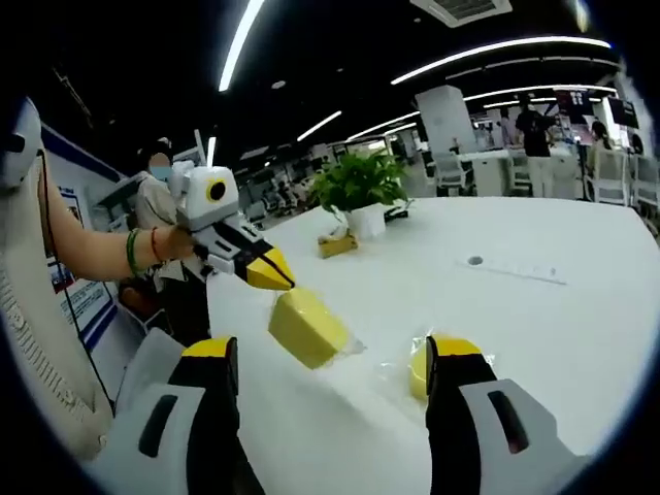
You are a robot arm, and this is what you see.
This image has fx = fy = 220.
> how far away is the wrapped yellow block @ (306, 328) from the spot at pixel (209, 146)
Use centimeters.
Roughly 488 centimeters.
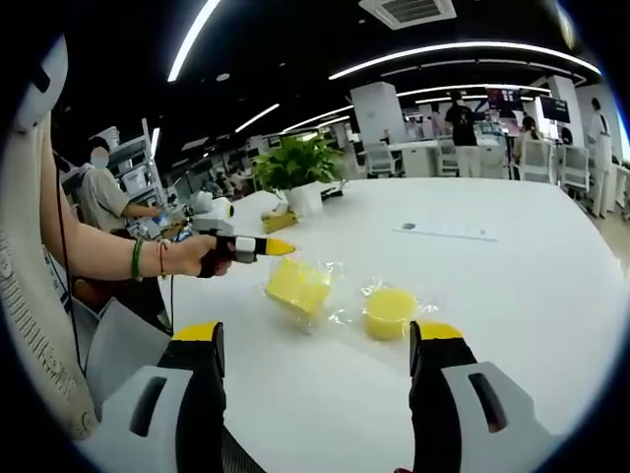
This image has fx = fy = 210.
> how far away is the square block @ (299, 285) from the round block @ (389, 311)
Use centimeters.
Roughly 14 centimeters.
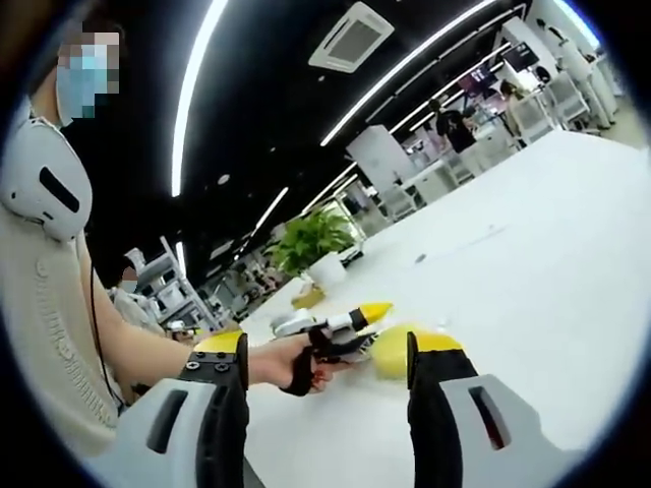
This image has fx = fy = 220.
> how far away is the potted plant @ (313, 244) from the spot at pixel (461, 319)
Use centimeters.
Roughly 66 centimeters.
